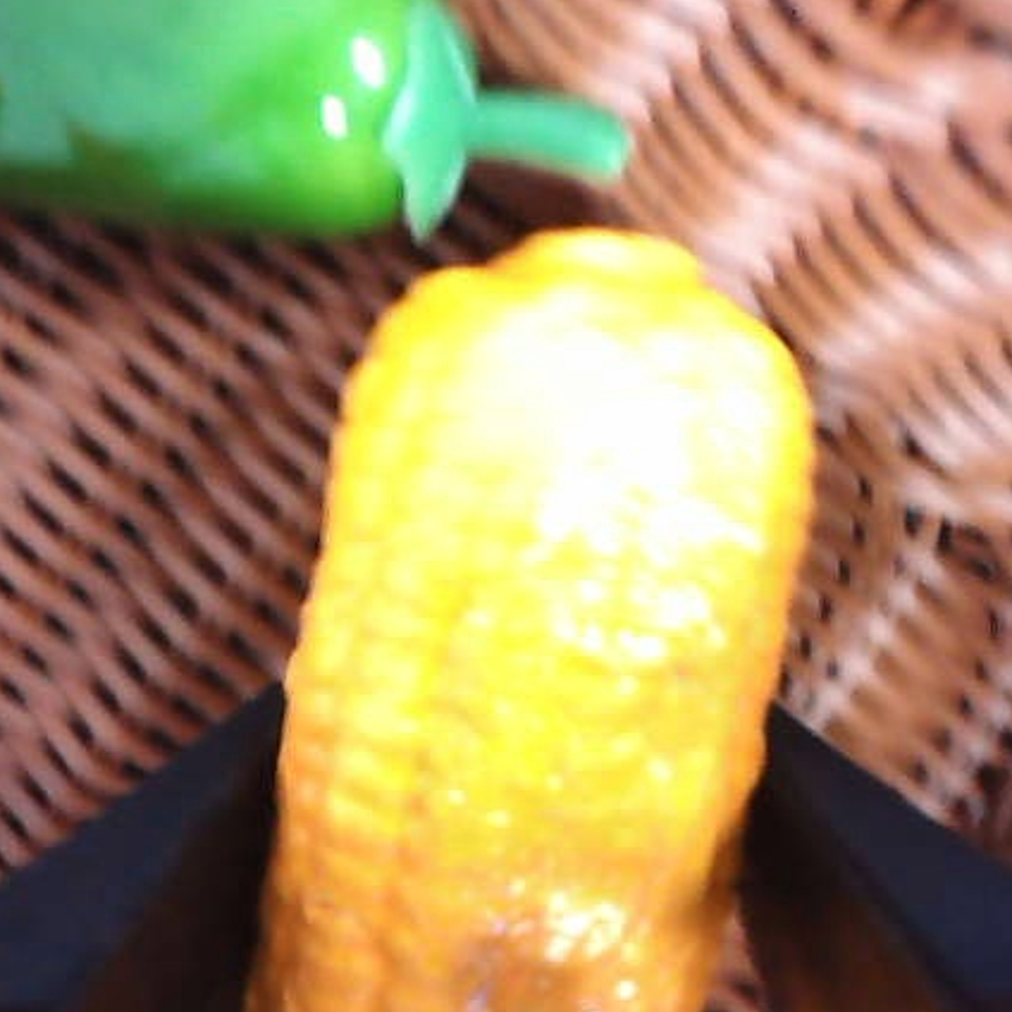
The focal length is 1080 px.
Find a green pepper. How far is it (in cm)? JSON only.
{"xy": [82, 65], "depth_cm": 10.4}
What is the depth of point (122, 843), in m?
0.086
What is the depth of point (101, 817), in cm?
9.0
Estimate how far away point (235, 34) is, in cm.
10.0
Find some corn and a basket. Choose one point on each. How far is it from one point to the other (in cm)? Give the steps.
Corn: pixel (545, 640), depth ~ 8.4 cm
Basket: pixel (963, 232), depth ~ 10.2 cm
Offset across the image ~ 5.3 cm
Depth offset = 10.2 - 8.4 = 1.8 cm
Total distance = sqrt(offset across the image**2 + depth offset**2) = sqrt(5.3**2 + 1.8**2) = 5.6 cm
